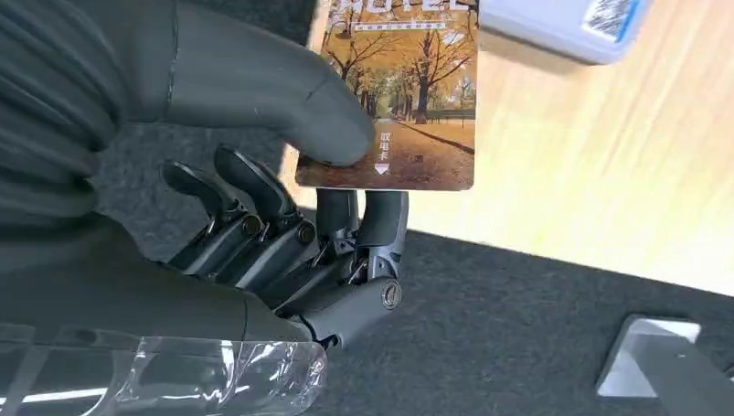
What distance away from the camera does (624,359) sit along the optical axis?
1392 millimetres

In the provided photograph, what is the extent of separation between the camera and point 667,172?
28.1 centimetres

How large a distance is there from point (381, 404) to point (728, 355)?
140.8cm

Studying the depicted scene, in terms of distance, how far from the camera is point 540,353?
1.360 m

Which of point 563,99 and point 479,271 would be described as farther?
point 479,271

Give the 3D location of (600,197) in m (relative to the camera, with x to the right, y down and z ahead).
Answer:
(0.164, -0.007, 0.277)

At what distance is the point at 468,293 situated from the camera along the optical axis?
1215mm

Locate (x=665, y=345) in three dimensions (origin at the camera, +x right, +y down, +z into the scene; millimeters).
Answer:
(1037, 476, 1355)

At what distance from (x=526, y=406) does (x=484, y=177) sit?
147.7 cm

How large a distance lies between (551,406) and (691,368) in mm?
463

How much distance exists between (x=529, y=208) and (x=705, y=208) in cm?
14.9

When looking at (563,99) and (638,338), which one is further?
(638,338)

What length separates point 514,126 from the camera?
24.8cm

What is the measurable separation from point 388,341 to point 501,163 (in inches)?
41.30

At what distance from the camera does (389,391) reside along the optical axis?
1267mm

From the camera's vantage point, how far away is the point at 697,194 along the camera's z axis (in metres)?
0.293

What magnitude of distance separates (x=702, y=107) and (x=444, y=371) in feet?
3.897

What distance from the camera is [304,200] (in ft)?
0.810

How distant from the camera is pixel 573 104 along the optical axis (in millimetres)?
251

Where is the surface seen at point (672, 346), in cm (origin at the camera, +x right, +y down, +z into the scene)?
(105.1, 47.5, 134.4)

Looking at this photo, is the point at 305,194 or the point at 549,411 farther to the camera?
the point at 549,411
